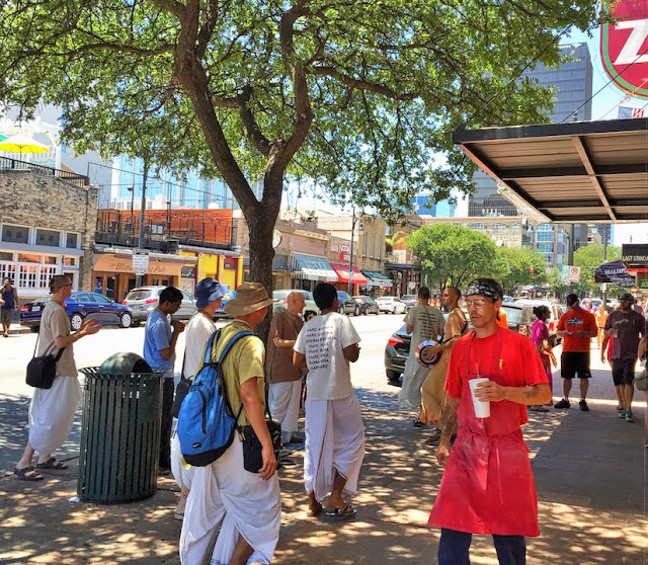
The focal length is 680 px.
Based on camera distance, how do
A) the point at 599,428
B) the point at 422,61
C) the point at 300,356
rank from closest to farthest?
the point at 300,356, the point at 599,428, the point at 422,61

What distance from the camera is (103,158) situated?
14.2 m

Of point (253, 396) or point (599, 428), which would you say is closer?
point (253, 396)

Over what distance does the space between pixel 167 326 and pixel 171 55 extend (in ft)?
23.7

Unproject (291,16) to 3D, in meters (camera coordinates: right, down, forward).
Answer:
(-0.45, -3.62, 9.21)

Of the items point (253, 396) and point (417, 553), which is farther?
point (417, 553)

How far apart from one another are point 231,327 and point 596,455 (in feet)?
18.0

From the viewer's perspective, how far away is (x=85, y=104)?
12570 millimetres

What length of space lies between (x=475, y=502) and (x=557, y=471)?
3923mm

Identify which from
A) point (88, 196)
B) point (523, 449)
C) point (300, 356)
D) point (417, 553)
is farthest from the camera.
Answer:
point (88, 196)

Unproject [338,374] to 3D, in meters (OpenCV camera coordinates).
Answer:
(0.11, 0.70, 5.19)

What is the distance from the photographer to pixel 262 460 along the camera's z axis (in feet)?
11.6

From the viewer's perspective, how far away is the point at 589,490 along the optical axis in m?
6.09

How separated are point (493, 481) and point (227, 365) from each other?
1470 millimetres

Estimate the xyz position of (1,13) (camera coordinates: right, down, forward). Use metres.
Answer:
(-4.41, -3.68, 9.26)

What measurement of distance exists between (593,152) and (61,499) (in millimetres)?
5497

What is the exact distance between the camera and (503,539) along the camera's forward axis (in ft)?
11.0

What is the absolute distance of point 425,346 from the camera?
764 centimetres

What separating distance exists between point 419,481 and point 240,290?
320 cm

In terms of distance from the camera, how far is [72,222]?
103 feet

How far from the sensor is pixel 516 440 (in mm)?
3381

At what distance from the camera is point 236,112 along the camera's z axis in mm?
13477

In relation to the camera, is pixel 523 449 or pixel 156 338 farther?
pixel 156 338
